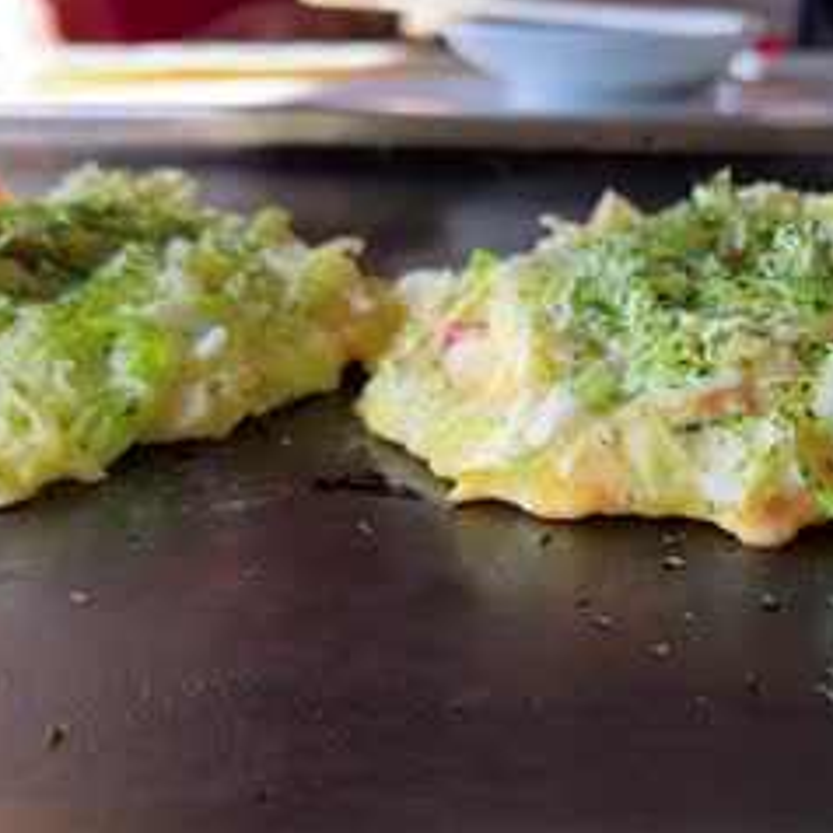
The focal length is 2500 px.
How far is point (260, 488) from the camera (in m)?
0.873
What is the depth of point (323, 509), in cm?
85.9
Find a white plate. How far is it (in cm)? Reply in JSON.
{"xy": [603, 54], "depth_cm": 119.1}
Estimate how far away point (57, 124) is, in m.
1.158
